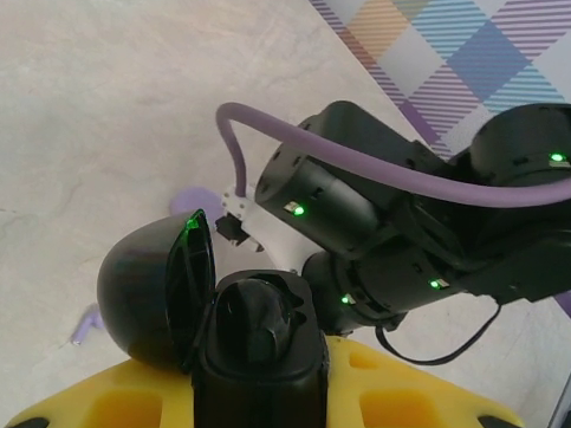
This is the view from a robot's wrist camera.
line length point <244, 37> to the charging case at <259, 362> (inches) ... 24.3
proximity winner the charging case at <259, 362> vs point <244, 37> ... charging case at <259, 362>
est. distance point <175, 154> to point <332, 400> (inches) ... 16.4
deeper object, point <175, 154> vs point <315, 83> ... point <315, 83>
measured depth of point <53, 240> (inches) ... 13.7
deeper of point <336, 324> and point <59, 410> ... point <336, 324>
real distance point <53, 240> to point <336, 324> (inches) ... 8.7
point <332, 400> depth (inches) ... 2.6
